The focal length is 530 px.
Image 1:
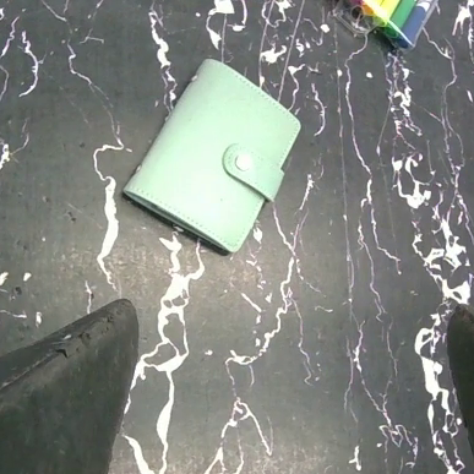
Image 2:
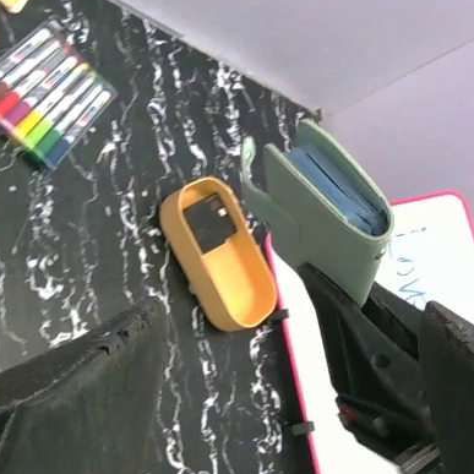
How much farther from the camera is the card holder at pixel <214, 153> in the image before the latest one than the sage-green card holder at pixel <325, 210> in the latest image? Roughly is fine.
8 cm
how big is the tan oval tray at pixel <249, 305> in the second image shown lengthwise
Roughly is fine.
20 cm
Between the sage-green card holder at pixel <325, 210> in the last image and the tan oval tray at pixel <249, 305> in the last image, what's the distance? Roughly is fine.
46 cm
